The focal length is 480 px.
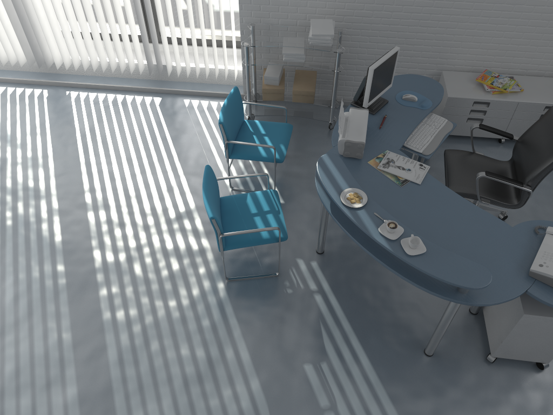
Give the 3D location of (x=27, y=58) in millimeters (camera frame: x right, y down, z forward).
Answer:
(-2609, -1567, 5025)

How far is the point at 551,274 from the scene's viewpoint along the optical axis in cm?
254

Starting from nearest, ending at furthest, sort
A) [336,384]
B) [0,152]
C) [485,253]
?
[485,253] < [336,384] < [0,152]

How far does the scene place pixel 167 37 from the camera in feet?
17.0

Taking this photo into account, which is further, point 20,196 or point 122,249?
point 20,196

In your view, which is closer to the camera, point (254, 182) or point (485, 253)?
point (485, 253)

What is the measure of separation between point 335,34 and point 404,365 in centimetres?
279

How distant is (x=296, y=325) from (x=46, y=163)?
2.74 metres

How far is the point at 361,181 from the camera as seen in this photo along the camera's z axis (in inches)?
123

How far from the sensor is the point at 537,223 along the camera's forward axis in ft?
9.47

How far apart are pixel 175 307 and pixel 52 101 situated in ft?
9.53

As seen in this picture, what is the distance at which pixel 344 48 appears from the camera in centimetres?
441

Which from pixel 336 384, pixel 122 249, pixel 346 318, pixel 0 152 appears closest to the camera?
pixel 336 384

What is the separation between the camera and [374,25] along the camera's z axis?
4.31 m

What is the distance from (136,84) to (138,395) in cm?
340

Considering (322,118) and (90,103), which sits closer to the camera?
(322,118)

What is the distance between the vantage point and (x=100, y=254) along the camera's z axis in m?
3.65

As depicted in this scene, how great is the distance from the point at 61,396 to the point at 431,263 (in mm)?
2338

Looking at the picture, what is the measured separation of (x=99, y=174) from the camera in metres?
4.24

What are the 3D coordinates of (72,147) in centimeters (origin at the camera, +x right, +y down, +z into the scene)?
(-191, -56, 448)

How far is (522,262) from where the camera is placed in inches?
106

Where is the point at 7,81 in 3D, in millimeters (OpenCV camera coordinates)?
(-2909, -1357, 5175)

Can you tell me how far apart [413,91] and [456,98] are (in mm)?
660
